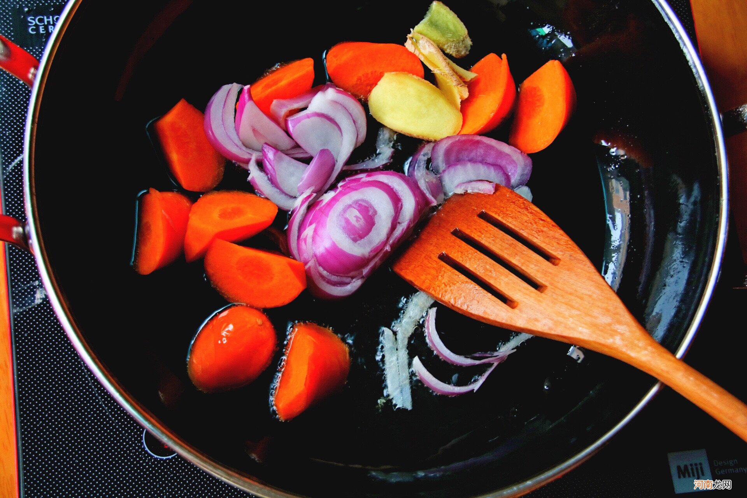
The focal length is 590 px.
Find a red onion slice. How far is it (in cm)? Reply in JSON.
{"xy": [354, 229], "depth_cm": 26.3}
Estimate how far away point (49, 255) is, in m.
0.230
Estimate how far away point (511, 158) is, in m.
0.287
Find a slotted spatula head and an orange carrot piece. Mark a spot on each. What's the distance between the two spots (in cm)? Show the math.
Slotted spatula head: at (514, 271), depth ≈ 26.9 cm
Orange carrot piece: at (253, 275), depth ≈ 26.6 cm
Difference across the image ≈ 11.9 cm
Depth difference = 26.9 - 26.6 = 0.3 cm
Distance = √(difference across the image² + depth difference²) = √(11.9² + 0.3²) = 11.9 cm
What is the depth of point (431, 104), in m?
0.283
